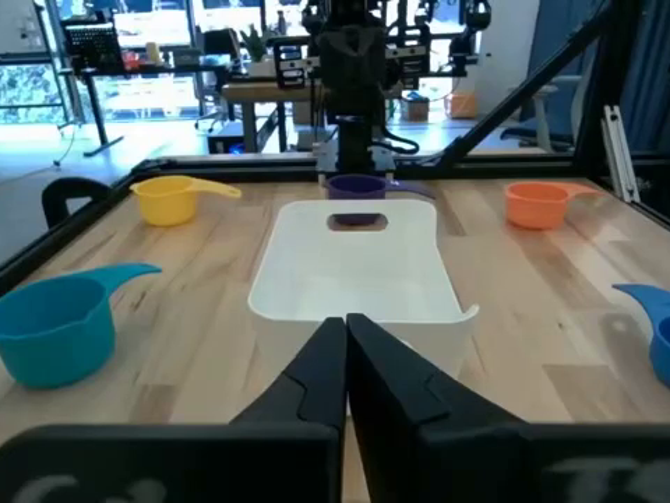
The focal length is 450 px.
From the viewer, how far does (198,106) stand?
3775 mm

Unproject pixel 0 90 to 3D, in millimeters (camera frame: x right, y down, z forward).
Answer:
(-3082, -1490, 3910)

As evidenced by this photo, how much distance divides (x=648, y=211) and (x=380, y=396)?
68.7cm

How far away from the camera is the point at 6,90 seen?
390.8 cm

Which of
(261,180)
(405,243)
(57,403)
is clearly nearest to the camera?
(57,403)

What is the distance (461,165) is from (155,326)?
1.824 ft

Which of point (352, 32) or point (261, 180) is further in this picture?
point (261, 180)

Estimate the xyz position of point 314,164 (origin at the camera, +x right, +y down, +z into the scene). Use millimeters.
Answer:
(-39, -159, 827)

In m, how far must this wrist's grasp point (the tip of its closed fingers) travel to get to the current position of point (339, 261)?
0.358

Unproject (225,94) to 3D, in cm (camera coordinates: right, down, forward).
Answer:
(-38.6, -55.1, 156.1)

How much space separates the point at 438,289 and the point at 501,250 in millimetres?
185

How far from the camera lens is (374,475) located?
7.9 centimetres

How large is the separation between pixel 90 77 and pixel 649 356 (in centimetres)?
379.7

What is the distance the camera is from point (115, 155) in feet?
10.550

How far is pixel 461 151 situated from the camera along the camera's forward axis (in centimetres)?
75.0

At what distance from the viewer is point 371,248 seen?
0.462 m

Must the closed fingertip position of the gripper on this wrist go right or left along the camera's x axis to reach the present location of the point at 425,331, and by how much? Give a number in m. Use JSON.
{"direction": "right", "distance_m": 0.050}

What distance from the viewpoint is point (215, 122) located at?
3651 millimetres

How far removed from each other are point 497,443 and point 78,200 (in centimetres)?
78.9

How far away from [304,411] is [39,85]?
4.911 meters

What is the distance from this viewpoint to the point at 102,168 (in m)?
3.001

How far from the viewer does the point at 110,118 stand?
3873 millimetres

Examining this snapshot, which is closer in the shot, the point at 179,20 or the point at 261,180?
the point at 261,180

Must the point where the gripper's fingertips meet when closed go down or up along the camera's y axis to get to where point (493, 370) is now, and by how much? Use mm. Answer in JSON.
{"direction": "down", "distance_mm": 73}

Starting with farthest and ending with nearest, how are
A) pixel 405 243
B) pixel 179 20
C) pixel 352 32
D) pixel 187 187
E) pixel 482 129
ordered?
pixel 179 20 → pixel 482 129 → pixel 187 187 → pixel 352 32 → pixel 405 243

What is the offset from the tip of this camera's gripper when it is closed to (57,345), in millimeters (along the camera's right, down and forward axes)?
(-209, 51, 211)

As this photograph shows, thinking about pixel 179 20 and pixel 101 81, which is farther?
pixel 101 81
